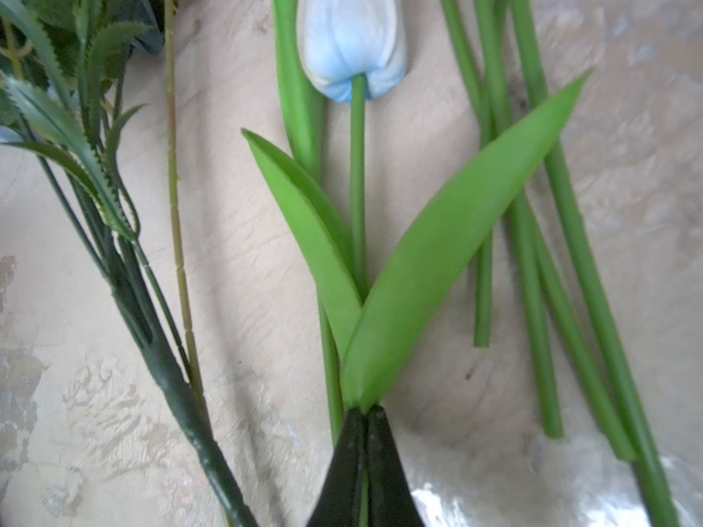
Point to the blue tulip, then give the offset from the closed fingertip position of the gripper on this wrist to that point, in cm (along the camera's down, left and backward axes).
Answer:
(351,45), offset (-11.4, 0.5, 0.2)

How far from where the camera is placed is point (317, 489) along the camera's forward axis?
118mm

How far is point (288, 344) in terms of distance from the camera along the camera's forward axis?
0.13m

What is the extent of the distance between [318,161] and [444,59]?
58mm

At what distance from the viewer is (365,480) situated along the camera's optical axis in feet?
0.26

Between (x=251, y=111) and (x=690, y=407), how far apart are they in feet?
0.60

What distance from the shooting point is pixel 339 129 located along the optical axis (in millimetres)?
123

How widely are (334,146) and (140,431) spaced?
0.567 ft

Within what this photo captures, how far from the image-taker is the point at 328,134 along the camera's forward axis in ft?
0.41

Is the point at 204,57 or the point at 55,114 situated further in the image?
the point at 204,57

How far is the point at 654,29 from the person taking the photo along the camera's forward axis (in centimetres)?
8.2

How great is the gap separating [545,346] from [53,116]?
174 mm

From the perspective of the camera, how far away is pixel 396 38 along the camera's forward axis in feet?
0.32

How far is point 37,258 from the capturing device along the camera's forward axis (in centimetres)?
22.3

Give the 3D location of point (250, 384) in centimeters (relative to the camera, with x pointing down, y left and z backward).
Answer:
(5.0, 4.5, -13.5)

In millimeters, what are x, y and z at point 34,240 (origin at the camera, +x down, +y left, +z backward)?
(-16, 230, -226)

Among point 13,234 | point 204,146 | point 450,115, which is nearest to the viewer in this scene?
point 450,115

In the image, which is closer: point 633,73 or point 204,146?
point 633,73
